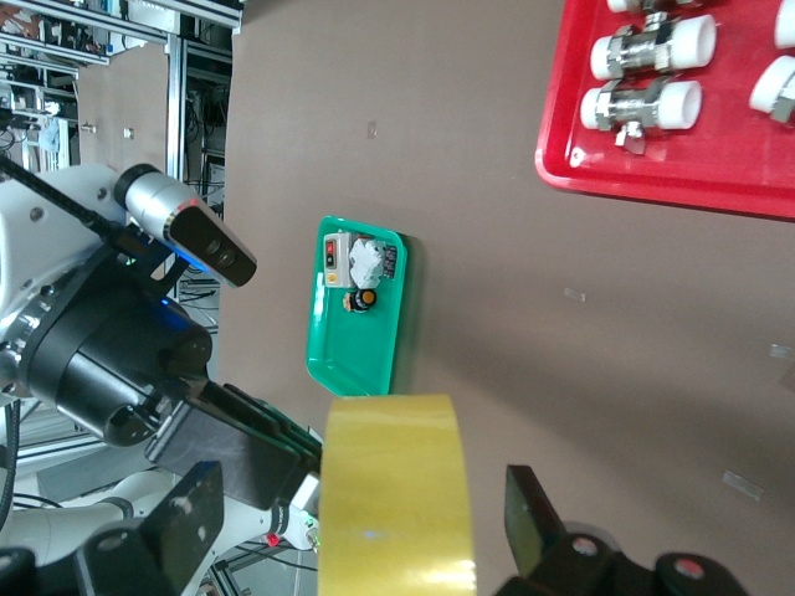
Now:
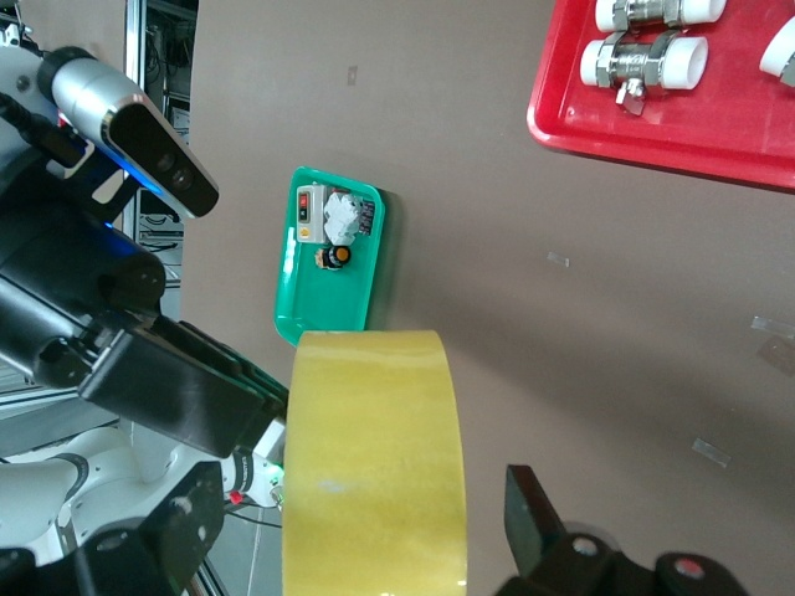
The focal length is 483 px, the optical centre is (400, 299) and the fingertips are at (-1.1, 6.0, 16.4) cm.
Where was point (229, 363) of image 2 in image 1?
[268, 423]
